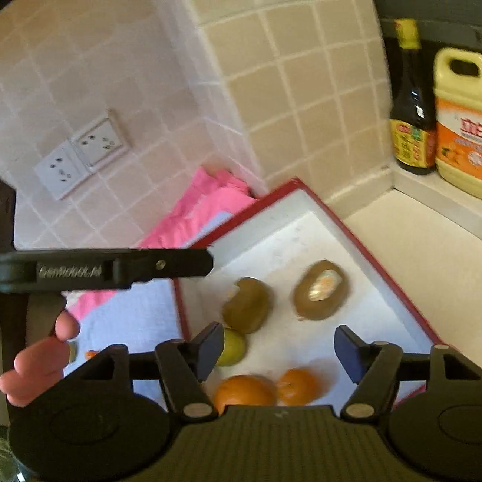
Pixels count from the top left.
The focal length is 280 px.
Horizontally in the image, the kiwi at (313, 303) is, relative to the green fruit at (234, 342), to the right.
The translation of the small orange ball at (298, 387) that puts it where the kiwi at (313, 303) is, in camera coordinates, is 0.6 in right, 3.1 in up and 1.1 in forward.
